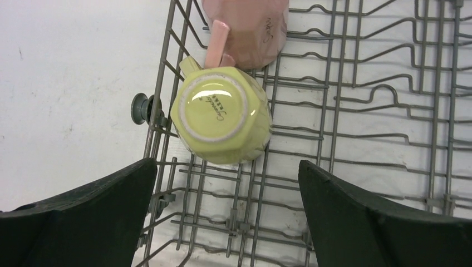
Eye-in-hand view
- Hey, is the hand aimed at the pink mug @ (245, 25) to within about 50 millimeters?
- yep
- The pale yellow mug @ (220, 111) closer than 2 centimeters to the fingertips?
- nope
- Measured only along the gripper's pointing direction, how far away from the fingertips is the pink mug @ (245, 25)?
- 11.0 centimeters
